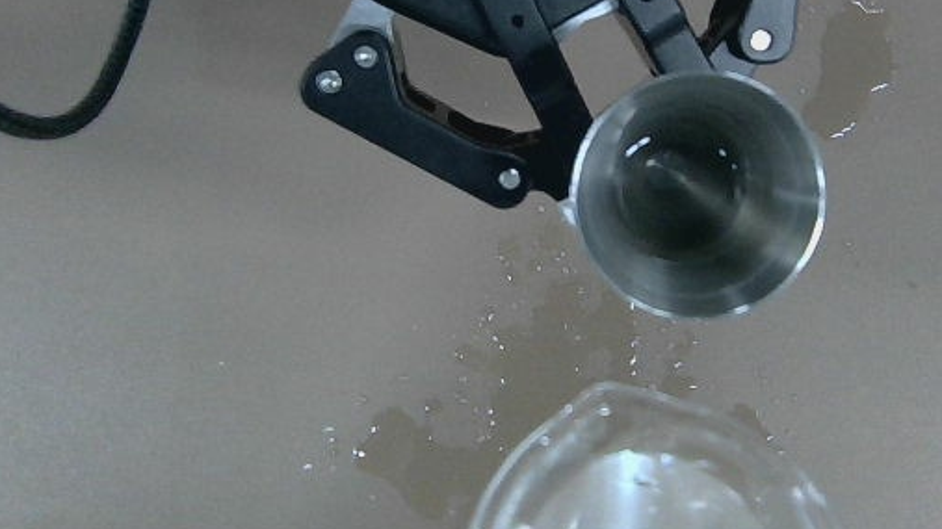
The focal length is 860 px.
The estimated width of the puddle at 853,51 is 31 mm.
In real life, the puddle at 853,51 is about 62 mm long.
The photo places the puddle at 853,51 at a depth of 375 mm.
